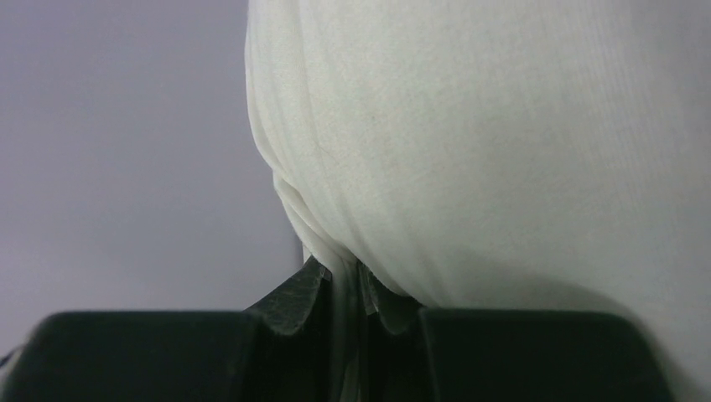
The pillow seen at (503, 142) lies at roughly 8.7 cm from the camera.
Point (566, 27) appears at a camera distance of 7.7 cm.
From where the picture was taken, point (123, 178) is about 68.8 cm away.
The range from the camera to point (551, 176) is 8.5 cm.
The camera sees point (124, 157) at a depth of 68.1 cm.
